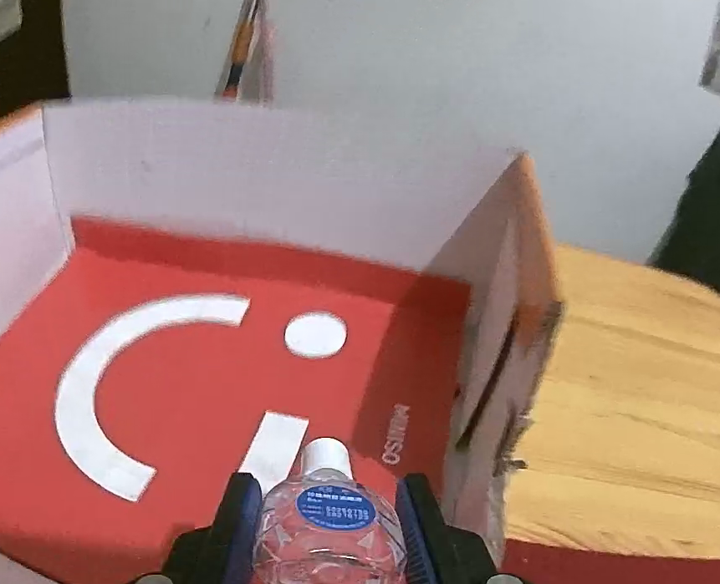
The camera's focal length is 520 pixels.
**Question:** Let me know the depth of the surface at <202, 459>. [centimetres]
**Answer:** 20.5

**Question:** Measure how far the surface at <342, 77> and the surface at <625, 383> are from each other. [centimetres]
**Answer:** 112.8

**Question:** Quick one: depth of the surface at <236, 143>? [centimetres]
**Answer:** 26.3

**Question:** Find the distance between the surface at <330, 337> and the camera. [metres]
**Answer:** 0.274

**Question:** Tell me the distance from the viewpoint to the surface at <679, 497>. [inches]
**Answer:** 8.5

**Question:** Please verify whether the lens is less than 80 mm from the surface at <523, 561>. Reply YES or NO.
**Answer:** NO

